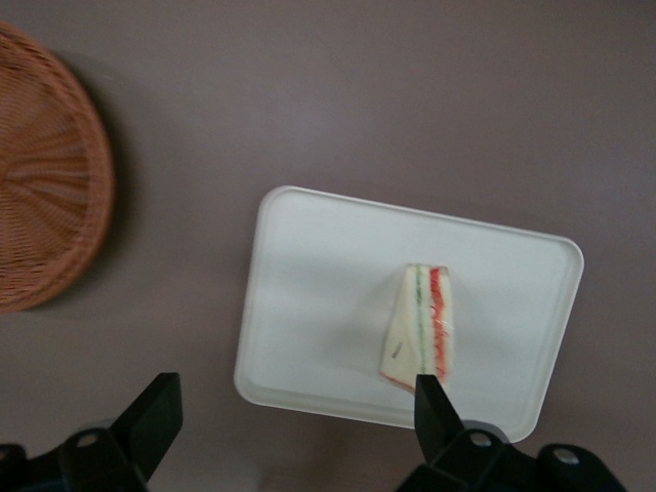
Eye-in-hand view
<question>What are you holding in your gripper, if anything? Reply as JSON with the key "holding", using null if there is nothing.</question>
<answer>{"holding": null}</answer>
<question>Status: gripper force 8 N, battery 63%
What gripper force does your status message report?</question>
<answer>8 N</answer>
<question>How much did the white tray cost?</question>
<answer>Can't tell from the photo</answer>
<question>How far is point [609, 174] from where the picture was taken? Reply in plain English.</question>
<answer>Somewhere near 445 millimeters.</answer>
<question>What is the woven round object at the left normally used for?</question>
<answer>Holding or serving items</answer>
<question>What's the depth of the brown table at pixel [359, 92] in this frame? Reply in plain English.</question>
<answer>The brown table at pixel [359, 92] sits about 428 millimeters away.</answer>
